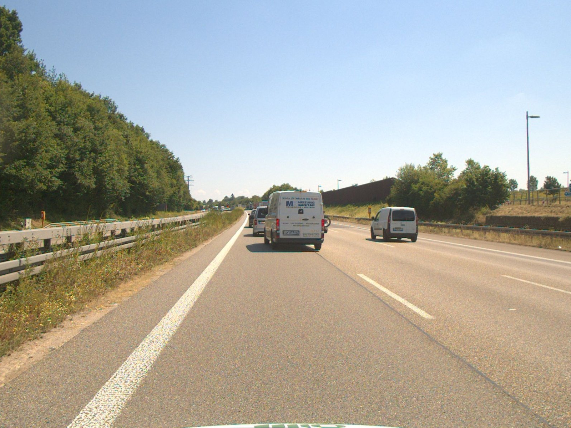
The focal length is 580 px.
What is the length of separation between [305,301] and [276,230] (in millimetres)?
12387

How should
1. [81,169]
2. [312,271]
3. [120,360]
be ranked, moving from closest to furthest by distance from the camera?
[120,360] → [312,271] → [81,169]

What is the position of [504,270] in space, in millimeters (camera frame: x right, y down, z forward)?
(5923, 1469, 15748)

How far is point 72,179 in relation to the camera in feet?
243

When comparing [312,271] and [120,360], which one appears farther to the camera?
[312,271]

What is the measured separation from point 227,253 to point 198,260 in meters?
2.81

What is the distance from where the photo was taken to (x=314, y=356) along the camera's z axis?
20.5ft

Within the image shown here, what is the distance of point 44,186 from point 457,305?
191 ft

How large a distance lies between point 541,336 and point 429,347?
1.74 m

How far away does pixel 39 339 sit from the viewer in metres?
6.93

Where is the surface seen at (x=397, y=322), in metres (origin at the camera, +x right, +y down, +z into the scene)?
(1.61, 1.49, 8.34)

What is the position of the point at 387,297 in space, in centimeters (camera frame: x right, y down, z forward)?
(185, 146, 1057)

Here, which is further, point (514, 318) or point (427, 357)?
point (514, 318)

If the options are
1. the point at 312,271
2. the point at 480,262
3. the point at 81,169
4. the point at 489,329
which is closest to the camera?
the point at 489,329

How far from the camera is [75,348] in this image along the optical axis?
6473mm

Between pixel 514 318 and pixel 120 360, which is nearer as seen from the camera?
pixel 120 360

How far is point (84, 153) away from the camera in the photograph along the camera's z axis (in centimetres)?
7540

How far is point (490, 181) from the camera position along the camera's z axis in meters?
46.4

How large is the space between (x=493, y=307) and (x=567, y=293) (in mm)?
2874

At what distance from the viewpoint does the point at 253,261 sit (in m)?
17.9

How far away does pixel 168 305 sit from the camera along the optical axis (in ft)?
31.1

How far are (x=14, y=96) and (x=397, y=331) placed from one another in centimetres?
5941

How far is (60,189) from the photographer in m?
73.3
